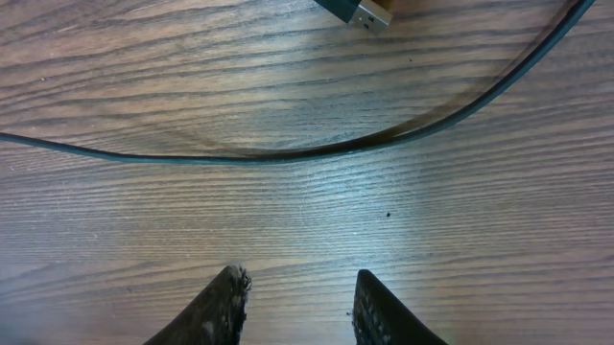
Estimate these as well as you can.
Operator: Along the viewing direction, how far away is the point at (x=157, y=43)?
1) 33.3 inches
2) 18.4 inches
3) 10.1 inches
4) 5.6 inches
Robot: 4)
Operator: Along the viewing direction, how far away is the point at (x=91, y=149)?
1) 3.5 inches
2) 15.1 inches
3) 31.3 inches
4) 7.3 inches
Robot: 4)
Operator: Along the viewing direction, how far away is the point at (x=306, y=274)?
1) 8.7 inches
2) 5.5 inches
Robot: 1)
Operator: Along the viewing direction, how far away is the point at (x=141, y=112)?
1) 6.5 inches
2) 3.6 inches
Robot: 1)
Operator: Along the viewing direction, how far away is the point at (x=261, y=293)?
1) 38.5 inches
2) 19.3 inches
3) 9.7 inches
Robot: 3)
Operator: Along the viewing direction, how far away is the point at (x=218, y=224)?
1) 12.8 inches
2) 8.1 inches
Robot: 2)
